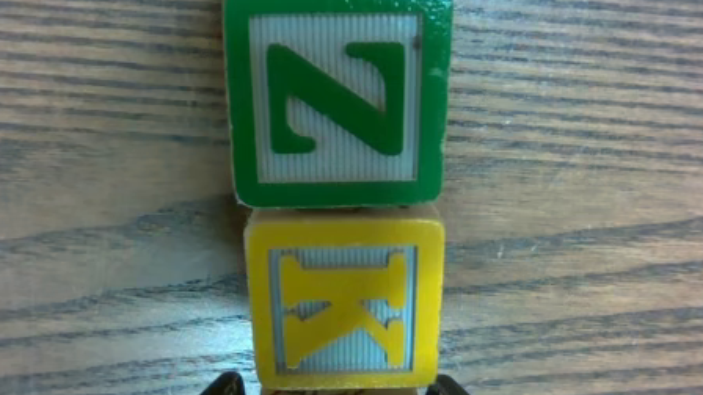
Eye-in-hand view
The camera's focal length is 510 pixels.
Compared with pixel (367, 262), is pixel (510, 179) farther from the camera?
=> yes
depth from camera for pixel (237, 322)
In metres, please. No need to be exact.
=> 0.11
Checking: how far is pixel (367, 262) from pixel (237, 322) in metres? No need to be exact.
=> 0.05
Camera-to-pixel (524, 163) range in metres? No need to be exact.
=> 0.11
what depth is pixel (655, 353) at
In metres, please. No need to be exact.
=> 0.12
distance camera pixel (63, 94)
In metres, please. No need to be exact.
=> 0.10
